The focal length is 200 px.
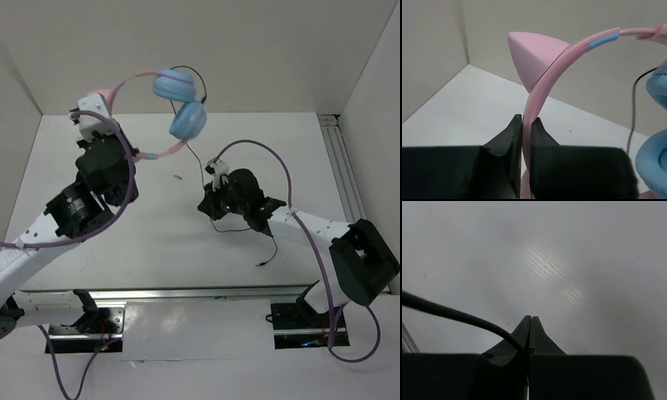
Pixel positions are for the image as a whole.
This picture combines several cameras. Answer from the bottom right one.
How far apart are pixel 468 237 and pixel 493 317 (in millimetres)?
142

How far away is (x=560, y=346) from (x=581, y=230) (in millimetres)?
156

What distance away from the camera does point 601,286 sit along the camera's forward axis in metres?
0.240

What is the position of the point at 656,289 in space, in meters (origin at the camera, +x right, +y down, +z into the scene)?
(0.141, -0.012, 0.219)

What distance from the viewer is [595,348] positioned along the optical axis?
0.233 meters

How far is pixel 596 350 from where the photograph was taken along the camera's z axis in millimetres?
232

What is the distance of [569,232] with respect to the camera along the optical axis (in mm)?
262

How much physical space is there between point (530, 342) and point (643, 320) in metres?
0.178

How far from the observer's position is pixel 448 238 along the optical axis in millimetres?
332

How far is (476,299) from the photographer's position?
29.6 centimetres

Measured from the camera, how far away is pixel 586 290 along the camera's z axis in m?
0.245

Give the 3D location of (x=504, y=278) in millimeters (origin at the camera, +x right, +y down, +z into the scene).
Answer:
(-44, -32, 286)

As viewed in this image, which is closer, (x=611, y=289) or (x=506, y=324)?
(x=611, y=289)

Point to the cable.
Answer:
(435, 308)

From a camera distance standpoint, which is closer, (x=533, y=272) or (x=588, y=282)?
(x=588, y=282)

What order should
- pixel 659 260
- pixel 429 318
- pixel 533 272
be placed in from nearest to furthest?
pixel 659 260
pixel 533 272
pixel 429 318

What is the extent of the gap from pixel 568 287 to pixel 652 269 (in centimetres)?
10.1

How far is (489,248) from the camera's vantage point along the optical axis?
0.301 metres
